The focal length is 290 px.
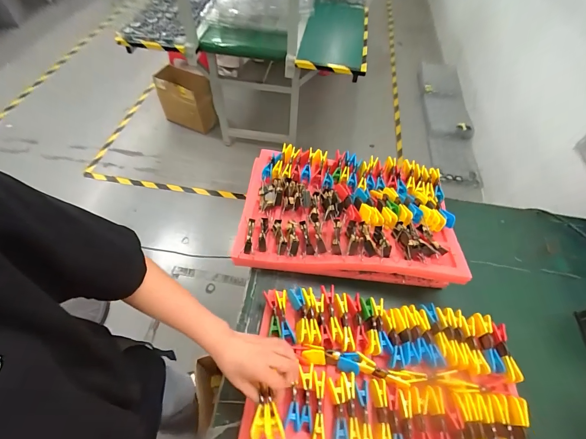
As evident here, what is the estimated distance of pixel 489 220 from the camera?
0.804 metres

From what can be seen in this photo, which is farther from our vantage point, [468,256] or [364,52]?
[364,52]

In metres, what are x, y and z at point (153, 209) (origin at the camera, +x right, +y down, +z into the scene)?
(-0.870, -0.061, 1.821)

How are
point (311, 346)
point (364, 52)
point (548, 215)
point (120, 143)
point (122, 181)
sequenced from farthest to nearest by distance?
1. point (120, 143)
2. point (122, 181)
3. point (364, 52)
4. point (548, 215)
5. point (311, 346)

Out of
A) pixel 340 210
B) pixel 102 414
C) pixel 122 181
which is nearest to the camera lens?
pixel 102 414

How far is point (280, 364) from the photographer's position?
1.445ft

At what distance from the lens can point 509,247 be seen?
0.759m

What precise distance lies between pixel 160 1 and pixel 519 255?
6.762 feet

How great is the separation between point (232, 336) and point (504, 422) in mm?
489

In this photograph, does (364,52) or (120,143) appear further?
(120,143)

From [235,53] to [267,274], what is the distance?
44.57 inches

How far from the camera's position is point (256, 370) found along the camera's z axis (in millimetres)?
430

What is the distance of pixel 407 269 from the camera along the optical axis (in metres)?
0.591

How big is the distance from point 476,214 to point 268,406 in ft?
2.374

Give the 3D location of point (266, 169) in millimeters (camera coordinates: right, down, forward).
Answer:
(-67, -127, 748)

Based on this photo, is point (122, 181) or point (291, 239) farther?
point (122, 181)

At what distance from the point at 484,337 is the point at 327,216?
40.2cm

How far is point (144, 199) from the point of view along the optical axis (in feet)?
5.980

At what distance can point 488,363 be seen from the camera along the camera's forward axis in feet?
1.822

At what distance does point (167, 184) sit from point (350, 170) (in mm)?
1357

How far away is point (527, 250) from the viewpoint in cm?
76.5

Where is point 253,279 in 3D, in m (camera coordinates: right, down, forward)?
(-0.090, 0.137, 0.669)

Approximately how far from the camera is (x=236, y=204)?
174.8cm
